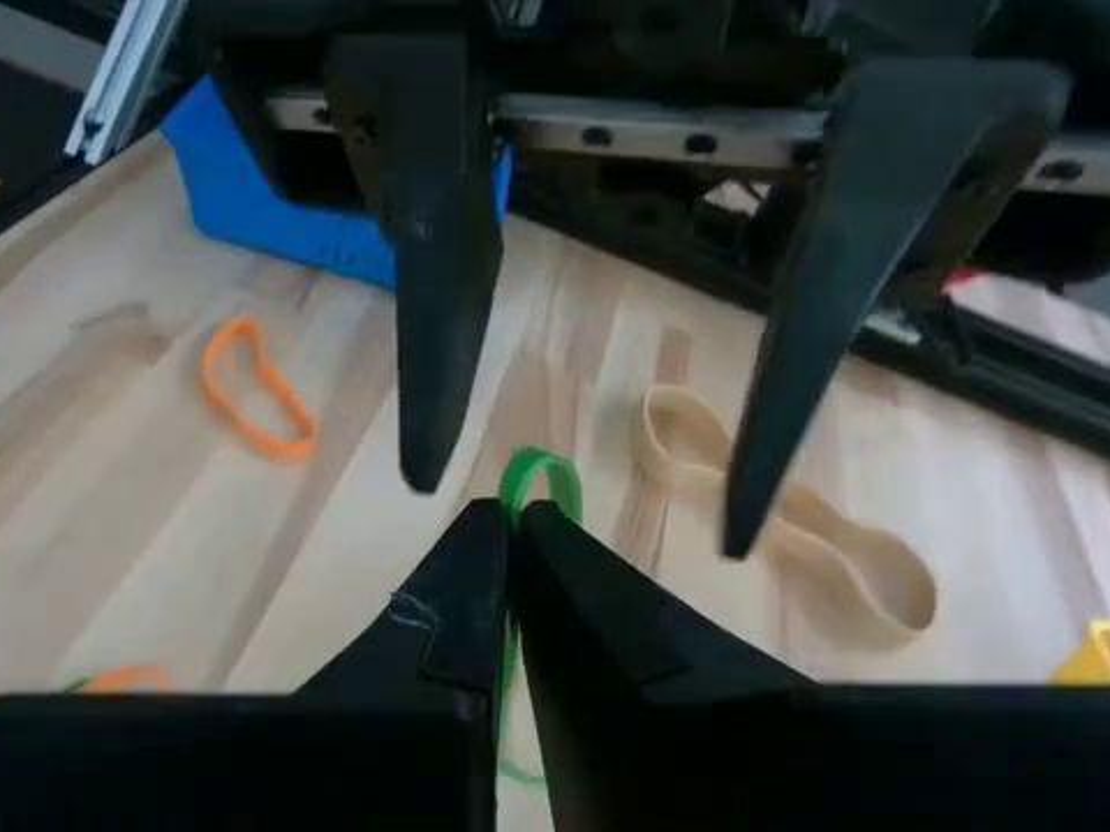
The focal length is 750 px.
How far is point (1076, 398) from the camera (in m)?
0.441
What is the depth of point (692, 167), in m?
0.152
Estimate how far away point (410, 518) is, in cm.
29.1
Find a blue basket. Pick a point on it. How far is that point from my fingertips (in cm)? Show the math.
Where the fingertips would meet: at (523, 537), depth ≈ 10.9 cm
Blue basket: at (327, 239), depth ≈ 35.4 cm
Ahead = object depth − fingertip depth = 35.4 − 10.9 = 24.5 cm
Right of the fingertips ≈ -6.8 cm
Down from the fingertips ≈ -9.9 cm
Distance = √(ahead² + right² + down²) = √(24.5² + (-6.8)² + (-9.9)²) = 27.3 cm
